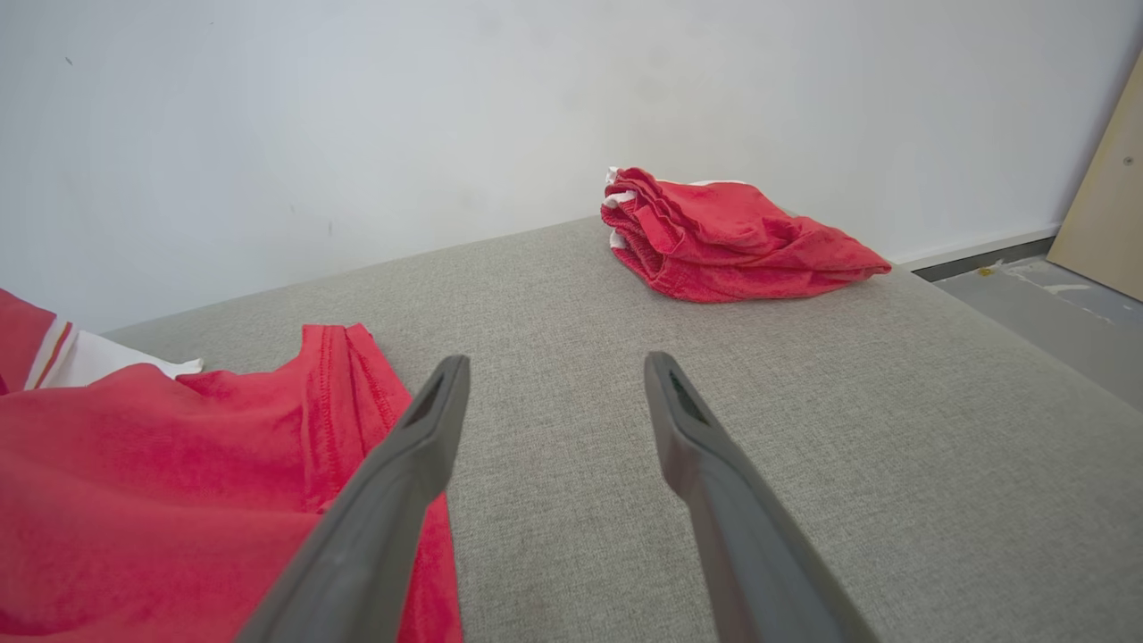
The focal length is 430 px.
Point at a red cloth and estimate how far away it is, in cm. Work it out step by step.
Location: (720, 248)
Edge pixels: (612, 227), (889, 267)
Span in the image = sqrt((889 - 612)^2 + (267 - 227)^2) = 280 px
Actual span: about 18.7 cm
Depth = focal length * actual span / span in the image = 430 * 18.7 / 280 = 28.7 cm
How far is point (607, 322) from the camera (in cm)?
27.2
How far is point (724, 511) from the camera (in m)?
0.070
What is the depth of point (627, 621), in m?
0.146
